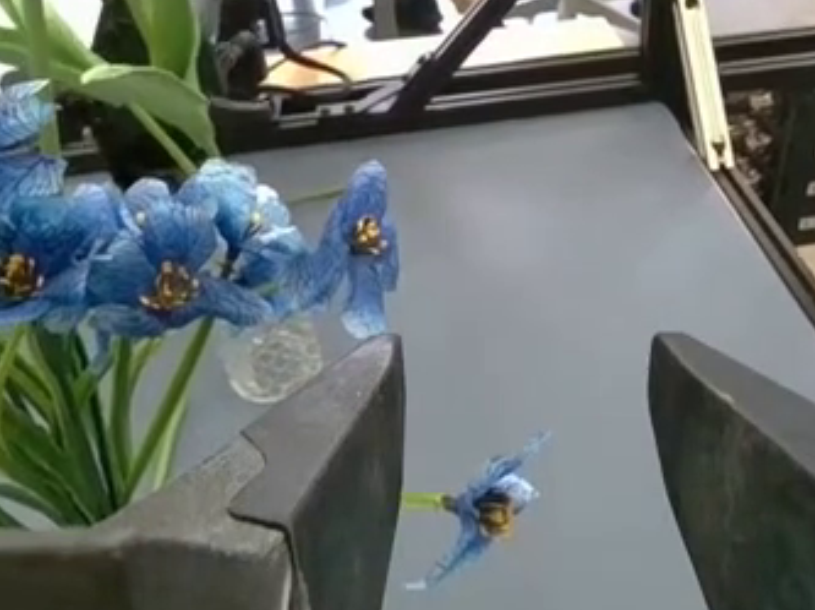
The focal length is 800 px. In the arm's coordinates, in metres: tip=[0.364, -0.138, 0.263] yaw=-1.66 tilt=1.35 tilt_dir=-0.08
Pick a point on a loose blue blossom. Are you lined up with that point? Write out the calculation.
Loose blue blossom: pixel (495, 510)
Spot straight below the gripper: (526, 515)
Error right in the image ~ -0.005 m
Error up in the image ~ 0.002 m
Image right, in the arm's axes = (cos(yaw), sin(yaw)) = (cos(-1.66), sin(-1.66)) = (-0.089, -0.996)
Image up, in the arm's axes = (-sin(yaw), cos(yaw)) = (0.996, -0.089)
Move = error right * image right + error up * image up = -0.005 * (-0.089, -0.996) + 0.002 * (0.996, -0.089) = (0.002, 0.005) m
Goal = tip + move = (0.364, -0.138) + (0.002, 0.005) = (0.366, -0.133) m
Length of the move = sqrt(0.002**2 + 0.005**2) = 0.005 m
Lined up (within 0.02 m)? 0.005 < 0.02, so yes
